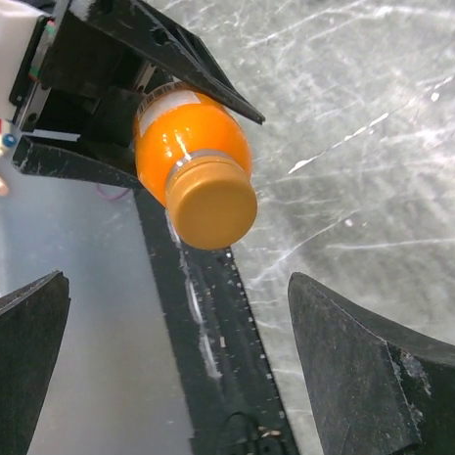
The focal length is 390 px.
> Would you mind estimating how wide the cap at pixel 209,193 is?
About 3.7 cm across.
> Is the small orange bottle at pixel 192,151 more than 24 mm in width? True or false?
true
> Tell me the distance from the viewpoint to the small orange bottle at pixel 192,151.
Around 18.3 cm.
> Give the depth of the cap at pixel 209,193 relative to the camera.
Depth: 16.2 cm.
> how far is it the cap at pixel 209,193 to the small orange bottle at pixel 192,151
3.1 cm or so.
